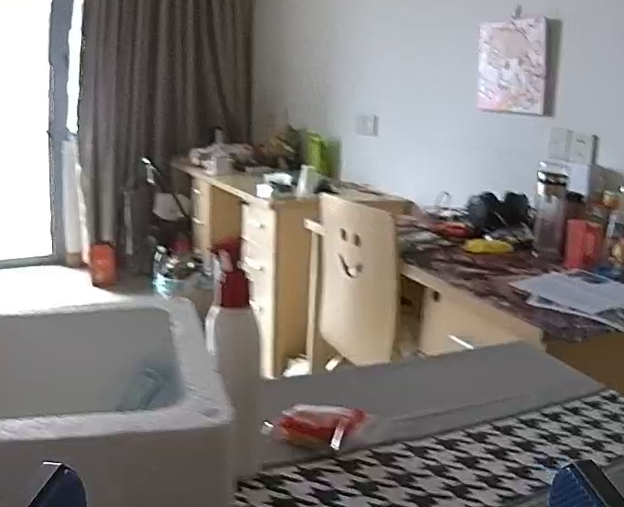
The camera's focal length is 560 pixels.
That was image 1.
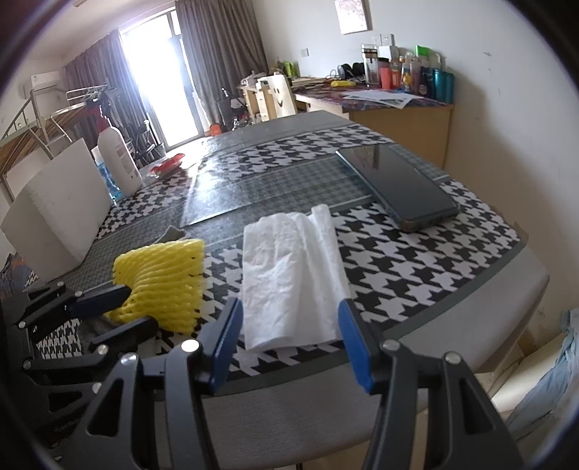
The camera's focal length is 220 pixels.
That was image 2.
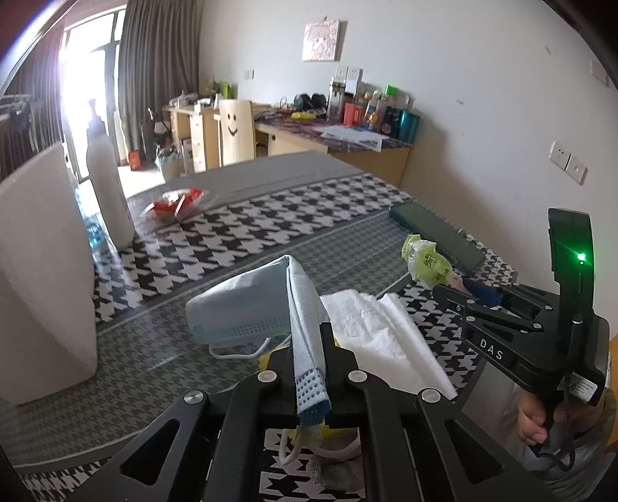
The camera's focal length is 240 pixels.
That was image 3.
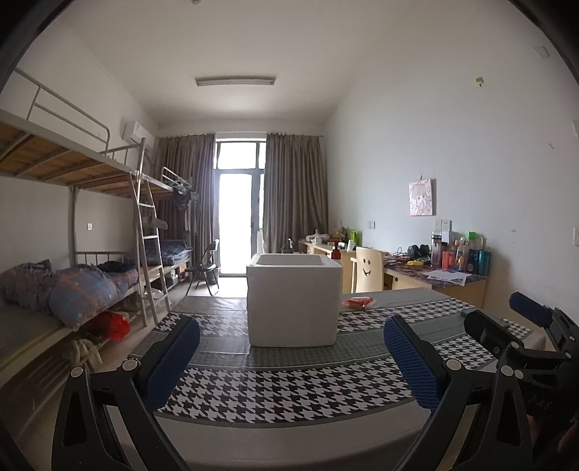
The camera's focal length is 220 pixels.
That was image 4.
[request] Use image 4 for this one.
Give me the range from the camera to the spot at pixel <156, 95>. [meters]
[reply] about 2.4 m
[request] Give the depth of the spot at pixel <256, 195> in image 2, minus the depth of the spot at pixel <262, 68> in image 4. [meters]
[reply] -2.0 m
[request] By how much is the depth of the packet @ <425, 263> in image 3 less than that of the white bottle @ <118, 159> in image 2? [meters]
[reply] 0.1 m
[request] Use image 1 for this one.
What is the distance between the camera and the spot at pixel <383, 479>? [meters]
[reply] about 0.5 m
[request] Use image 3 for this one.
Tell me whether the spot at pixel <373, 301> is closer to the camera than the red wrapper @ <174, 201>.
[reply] yes
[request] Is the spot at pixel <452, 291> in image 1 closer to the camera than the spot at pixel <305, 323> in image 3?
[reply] no
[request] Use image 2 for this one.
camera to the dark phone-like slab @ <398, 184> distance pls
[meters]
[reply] about 0.2 m
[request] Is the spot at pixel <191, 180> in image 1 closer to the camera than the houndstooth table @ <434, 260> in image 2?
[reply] no
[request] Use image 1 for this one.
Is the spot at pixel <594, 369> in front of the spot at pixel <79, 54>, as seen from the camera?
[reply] yes
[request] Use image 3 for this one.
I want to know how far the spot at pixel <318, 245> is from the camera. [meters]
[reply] about 0.3 m
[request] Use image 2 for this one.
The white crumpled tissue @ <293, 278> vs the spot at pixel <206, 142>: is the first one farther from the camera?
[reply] no
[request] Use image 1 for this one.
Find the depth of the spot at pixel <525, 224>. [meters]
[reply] about 1.5 m
